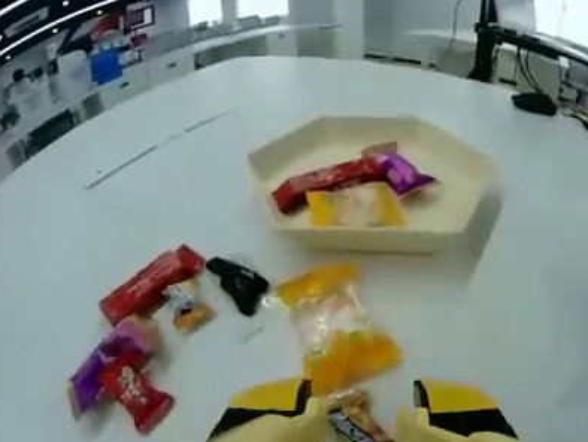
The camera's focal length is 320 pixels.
**Question:** Tell me how far into the scene the surface at (348,369) sits, measured from the camera. Use a full sentence.
**Answer:** The camera sees the surface at (348,369) at a depth of 140 millimeters.

**Question:** How far is the surface at (479,188) from where the picture was taken? Use a full sentence.
**Answer:** The surface at (479,188) has a depth from the camera of 221 millimeters.

**Question:** Please compute the straight-line distance between the surface at (545,330) and the surface at (414,324). Use a full sentence.
**Answer:** Measured in 3D, the distance from the surface at (545,330) to the surface at (414,324) is 85 millimeters.

**Question:** The surface at (157,354) — depth? Use a full sentence.
**Answer:** From where the picture was taken, the surface at (157,354) is about 170 millimeters away.

**Question:** Find out if the surface at (263,70) is farther than 400 millimeters from the camera
**Answer:** Yep.

**Question:** What's the distance from my viewpoint to the surface at (529,330)? Use a full sentence.
**Answer:** From the viewpoint of this photo, the surface at (529,330) is 139 millimeters away.

**Question:** Camera distance of the surface at (414,324)? Use a full sentence.
**Answer:** In camera coordinates, the surface at (414,324) has a depth of 162 millimeters.

**Question:** The surface at (545,330) — depth? Use a full sentence.
**Answer:** The surface at (545,330) is at a depth of 135 millimeters.

